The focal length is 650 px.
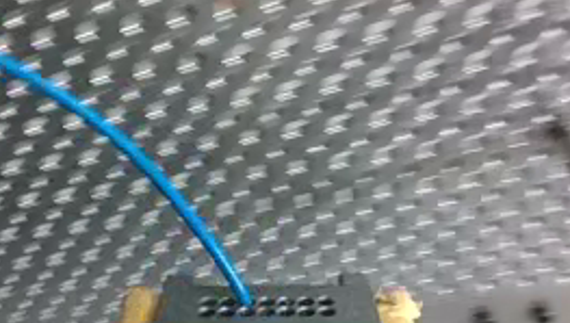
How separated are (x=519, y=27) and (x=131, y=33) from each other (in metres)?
0.156

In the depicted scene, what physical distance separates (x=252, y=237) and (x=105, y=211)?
0.077 m

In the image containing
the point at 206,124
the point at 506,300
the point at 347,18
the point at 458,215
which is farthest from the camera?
the point at 506,300

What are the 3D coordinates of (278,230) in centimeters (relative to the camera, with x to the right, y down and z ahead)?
(-0.3, 3.5, 32.9)

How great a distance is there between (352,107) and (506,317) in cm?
15.5

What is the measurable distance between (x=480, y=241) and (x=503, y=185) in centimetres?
3.4

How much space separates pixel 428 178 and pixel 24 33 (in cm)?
18.9

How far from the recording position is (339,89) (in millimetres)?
284

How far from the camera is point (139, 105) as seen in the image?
0.963 feet

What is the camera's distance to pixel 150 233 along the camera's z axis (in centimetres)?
33.9

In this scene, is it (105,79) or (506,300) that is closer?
(105,79)

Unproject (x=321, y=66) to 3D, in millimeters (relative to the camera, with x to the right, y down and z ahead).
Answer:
(15, -40, 280)

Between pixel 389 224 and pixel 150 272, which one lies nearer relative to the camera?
pixel 389 224

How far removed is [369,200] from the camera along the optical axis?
0.316 meters

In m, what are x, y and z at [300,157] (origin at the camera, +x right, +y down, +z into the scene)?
(0.007, -0.002, 0.304)

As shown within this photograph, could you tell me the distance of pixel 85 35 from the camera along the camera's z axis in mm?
275

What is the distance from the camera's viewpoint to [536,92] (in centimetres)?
28.3

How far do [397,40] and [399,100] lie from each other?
0.089 ft

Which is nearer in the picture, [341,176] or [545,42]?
[545,42]

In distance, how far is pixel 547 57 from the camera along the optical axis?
27.4 cm

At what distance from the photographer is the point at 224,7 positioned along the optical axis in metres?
0.269

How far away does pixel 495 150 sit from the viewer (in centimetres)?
29.9

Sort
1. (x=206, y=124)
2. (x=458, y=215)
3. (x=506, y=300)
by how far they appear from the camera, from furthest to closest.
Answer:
(x=506, y=300) > (x=458, y=215) > (x=206, y=124)
